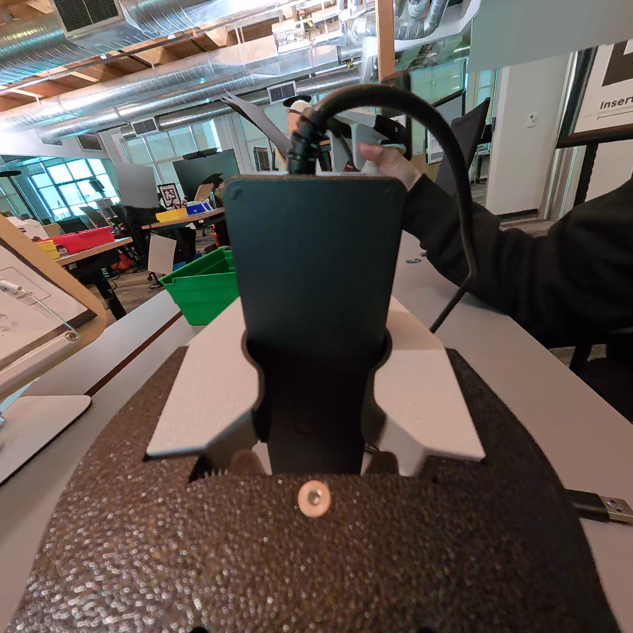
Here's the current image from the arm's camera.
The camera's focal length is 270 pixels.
In this picture, how far from the camera is the spot at column 28, row 15 (meters)? Format: JSON
Answer: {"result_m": 3.22}
How much distance separates the camera from the spot at column 453, row 185 (meters)? Format: JSON
Answer: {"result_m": 1.10}
Need to know the nearer one: the spot at column 105, row 25 or the spot at column 568, row 214. Format: JSON
Answer: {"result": "spot at column 568, row 214"}
How far into the scene is the spot at column 509, row 158, counting from the camera (meters)? Format: JSON
Answer: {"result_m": 3.25}
For this image, determine the depth of the spot at column 106, row 37. [meters] Format: JSON
Answer: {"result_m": 2.76}
depth of the spot at column 555, row 77
[meters] Format: JSON
Answer: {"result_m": 2.84}
How distant is the spot at column 105, row 25 from the spot at column 453, row 185 (meters)? Format: JSON
Answer: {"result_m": 3.81}
What distance separates the spot at column 568, row 214 from the spot at column 28, row 15 (meters)? Format: JSON
Answer: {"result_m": 5.93}
